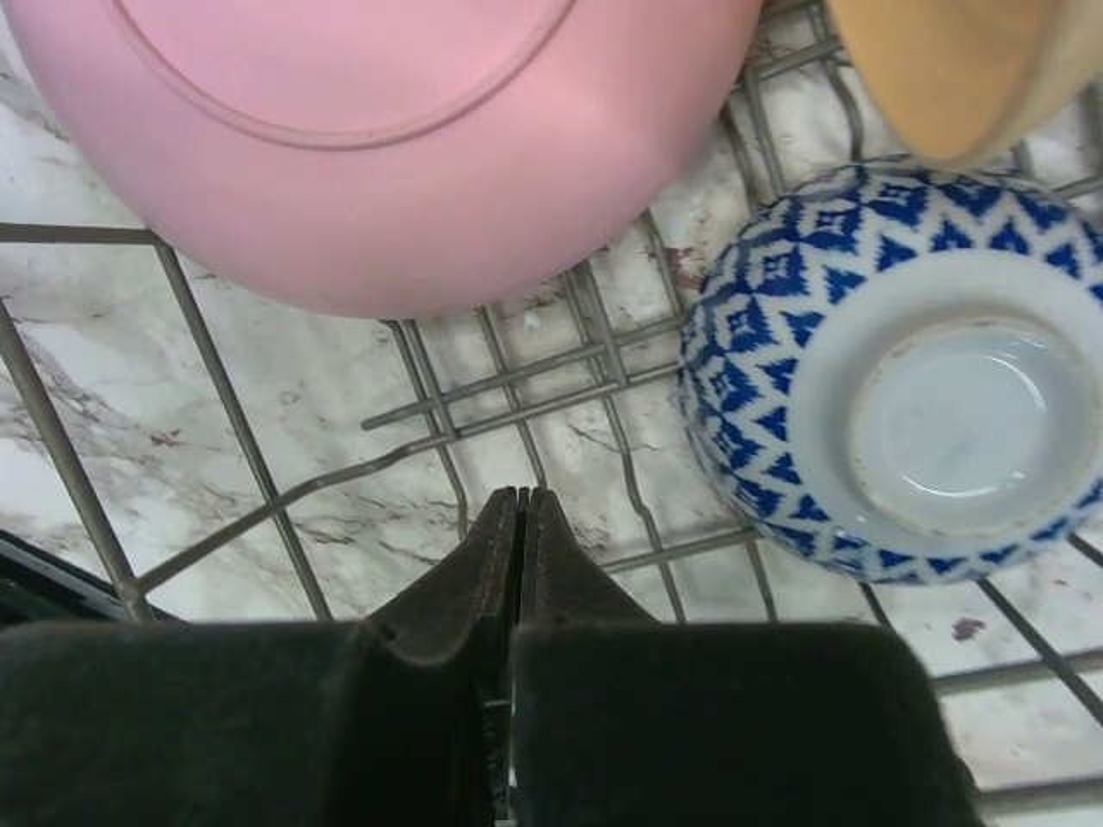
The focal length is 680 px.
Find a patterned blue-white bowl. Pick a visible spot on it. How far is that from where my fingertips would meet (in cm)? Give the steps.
Where the fingertips would meet: at (530, 507), depth ≈ 14.9 cm
Patterned blue-white bowl: at (890, 378), depth ≈ 13.8 cm
Ahead = object depth − fingertip depth = 13.8 − 14.9 = -1.1 cm
Right of the fingertips ≈ 7.4 cm
Down from the fingertips ≈ -2.8 cm
Total distance = √(ahead² + right² + down²) = √((-1.1)² + 7.4² + (-2.8)²) = 8.0 cm
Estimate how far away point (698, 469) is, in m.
0.22
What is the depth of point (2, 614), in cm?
29.4
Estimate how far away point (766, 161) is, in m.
0.19
